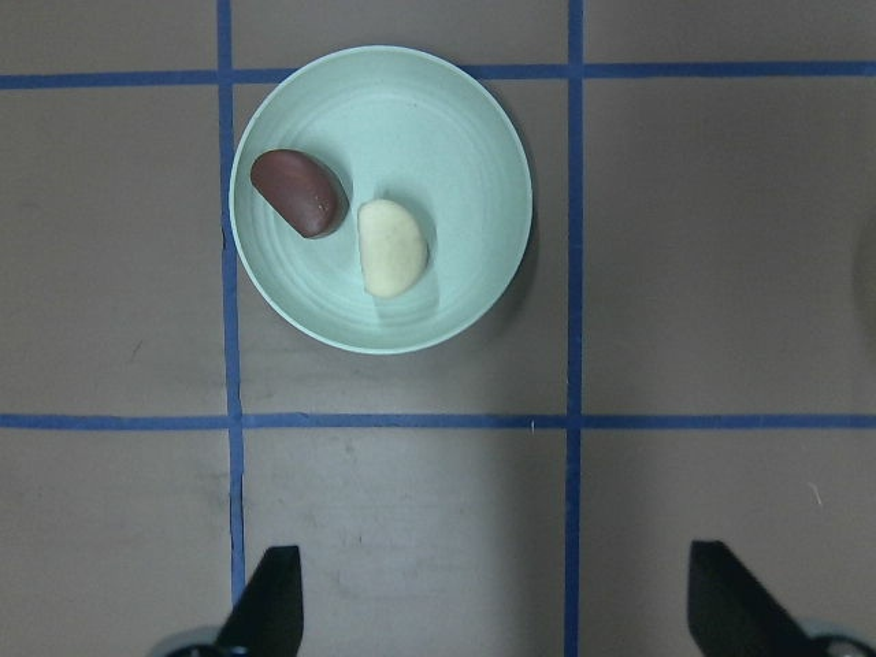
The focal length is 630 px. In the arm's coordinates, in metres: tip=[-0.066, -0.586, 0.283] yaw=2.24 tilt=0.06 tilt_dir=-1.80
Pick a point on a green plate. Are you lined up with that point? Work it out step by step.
Green plate: pixel (408, 130)
Going straight down, the gripper lands at: (476, 388)
Error right in the image ≈ -0.045 m
Error up in the image ≈ 0.181 m
Image right, in the arm's axes = (cos(yaw), sin(yaw)) = (cos(2.24), sin(2.24)) = (-0.620, 0.784)
Image up, in the arm's axes = (-sin(yaw), cos(yaw)) = (-0.784, -0.620)
Move = error right × image right + error up × image up = -0.045 × (-0.620, 0.784) + 0.181 × (-0.784, -0.620) = (-0.114, -0.147) m
Goal = tip + move = (-0.066, -0.586) + (-0.114, -0.147) = (-0.180, -0.733) m
Distance to move = √((-0.114)² + (-0.147)²) = 0.186 m
Lined up (within 0.02 m)? 0.186 ≥ 0.02, so no
